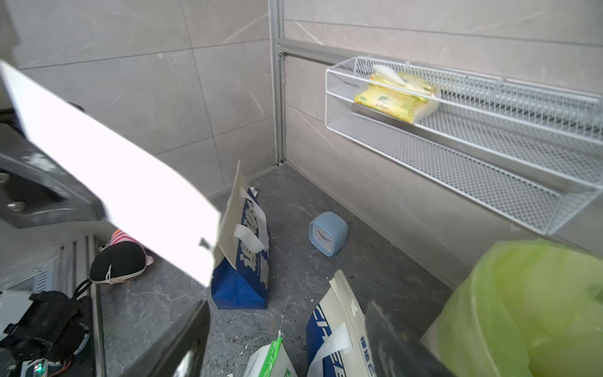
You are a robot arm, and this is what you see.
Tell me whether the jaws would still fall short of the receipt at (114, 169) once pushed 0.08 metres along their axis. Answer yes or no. No
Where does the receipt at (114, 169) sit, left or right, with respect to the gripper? left
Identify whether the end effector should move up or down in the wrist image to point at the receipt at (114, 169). up
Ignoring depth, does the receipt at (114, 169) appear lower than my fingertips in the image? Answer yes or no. No
